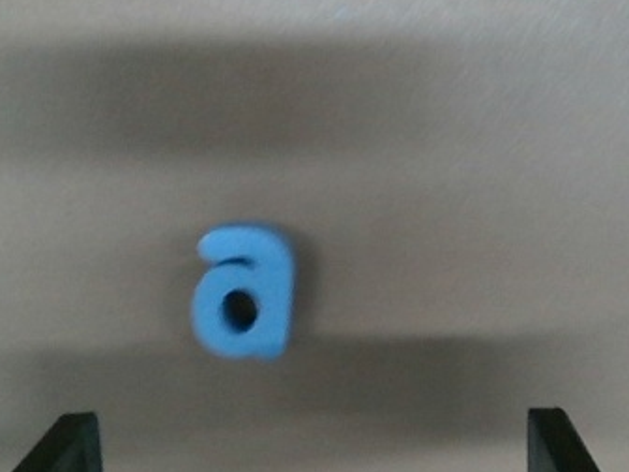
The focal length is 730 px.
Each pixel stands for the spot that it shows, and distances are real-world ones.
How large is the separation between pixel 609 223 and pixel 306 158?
77mm

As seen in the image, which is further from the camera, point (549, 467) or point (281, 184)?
point (281, 184)

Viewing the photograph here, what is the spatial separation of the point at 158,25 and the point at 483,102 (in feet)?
0.264

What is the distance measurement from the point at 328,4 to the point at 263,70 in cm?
2.2

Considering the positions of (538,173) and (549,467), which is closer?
(549,467)

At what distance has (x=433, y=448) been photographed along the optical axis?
0.638 feet

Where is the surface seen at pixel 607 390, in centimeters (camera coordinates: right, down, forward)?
(7.6, 4.0, 18.8)

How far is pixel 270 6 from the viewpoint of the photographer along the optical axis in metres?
0.168

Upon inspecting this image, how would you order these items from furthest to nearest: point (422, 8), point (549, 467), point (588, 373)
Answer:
1. point (588, 373)
2. point (422, 8)
3. point (549, 467)

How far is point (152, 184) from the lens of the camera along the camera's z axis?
0.181 m

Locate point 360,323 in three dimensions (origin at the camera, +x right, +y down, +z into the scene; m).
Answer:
(0.012, 0.022, 0.187)

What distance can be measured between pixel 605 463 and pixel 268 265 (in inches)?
4.11

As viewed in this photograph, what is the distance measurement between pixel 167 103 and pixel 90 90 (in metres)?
0.019

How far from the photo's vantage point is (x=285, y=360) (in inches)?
7.50

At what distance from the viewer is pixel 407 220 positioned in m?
0.180

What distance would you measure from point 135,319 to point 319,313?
0.046 metres

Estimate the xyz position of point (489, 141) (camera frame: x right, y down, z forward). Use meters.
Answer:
(0.043, -0.023, 0.174)

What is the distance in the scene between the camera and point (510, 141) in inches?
6.84

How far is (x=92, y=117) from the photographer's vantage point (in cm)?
17.7

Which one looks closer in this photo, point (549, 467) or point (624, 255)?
point (549, 467)

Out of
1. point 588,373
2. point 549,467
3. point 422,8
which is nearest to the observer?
point 549,467

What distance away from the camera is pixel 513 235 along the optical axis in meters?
0.179

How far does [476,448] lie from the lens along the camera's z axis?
194mm
